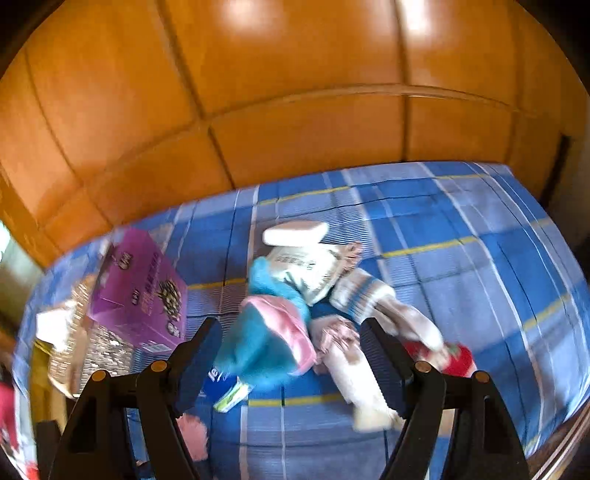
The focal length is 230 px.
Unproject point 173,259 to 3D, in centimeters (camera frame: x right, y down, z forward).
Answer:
(-19.1, 0.3, 34.0)

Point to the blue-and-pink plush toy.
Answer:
(273, 332)

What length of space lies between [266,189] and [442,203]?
0.316m

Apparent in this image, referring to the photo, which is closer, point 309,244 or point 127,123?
point 309,244

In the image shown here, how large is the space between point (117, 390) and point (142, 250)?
0.181 meters

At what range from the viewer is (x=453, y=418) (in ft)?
0.371

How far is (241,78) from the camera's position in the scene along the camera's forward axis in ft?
0.938

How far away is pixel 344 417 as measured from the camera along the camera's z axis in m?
0.170

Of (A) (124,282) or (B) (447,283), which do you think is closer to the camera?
(A) (124,282)

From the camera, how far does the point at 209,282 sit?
0.301m

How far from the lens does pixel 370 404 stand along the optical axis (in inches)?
5.76

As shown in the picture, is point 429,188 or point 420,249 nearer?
point 420,249

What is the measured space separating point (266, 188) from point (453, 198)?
0.344 metres

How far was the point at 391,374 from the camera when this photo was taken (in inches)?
2.79

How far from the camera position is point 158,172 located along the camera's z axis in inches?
16.01

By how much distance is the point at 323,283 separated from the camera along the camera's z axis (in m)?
0.230

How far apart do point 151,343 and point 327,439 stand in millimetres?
211

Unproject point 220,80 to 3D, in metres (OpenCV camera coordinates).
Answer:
(-0.116, -0.300, 0.284)
